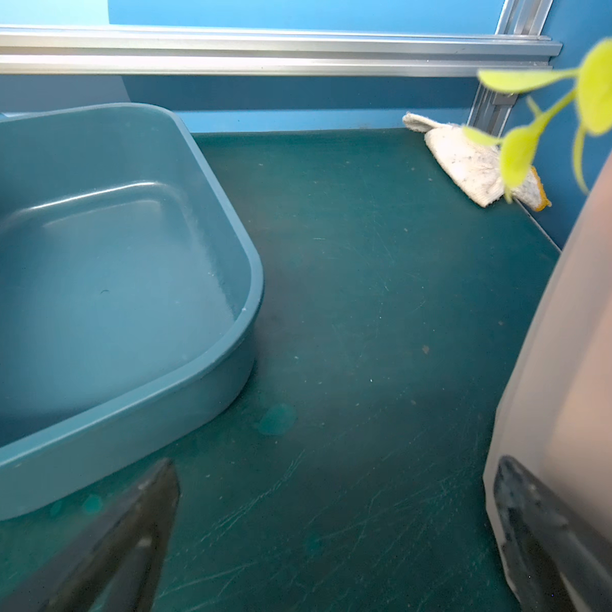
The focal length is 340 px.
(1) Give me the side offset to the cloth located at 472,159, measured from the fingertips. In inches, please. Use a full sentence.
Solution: In the left-right direction, the cloth located at 472,159 is displaced from the claw by 5.4 in right.
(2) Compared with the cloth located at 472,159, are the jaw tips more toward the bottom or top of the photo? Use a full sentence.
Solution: The jaw tips are nearer the bottom of the photo than the cloth located at 472,159.
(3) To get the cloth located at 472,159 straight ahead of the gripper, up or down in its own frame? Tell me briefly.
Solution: You'd move up.
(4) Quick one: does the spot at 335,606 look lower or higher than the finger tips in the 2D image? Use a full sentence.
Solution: In the 2D image, the spot at 335,606 appears lower than the finger tips.
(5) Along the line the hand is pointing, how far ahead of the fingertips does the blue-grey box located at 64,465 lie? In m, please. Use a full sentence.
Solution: The forward distance from the fingertips along the gripper's pointing direction to the blue-grey box located at 64,465 is 0.029 m.
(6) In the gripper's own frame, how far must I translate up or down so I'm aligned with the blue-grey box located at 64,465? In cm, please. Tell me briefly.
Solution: It's 2.9 cm down in the gripper's frame.
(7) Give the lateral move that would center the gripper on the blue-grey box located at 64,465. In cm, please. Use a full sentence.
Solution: The off-center distance of the blue-grey box located at 64,465 from the gripper centerline is 10.9 cm left.
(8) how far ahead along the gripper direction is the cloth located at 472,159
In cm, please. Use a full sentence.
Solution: The forward offset of the cloth located at 472,159 from the gripper's fingertips along the gripper's pointing direction is 30.3 cm.
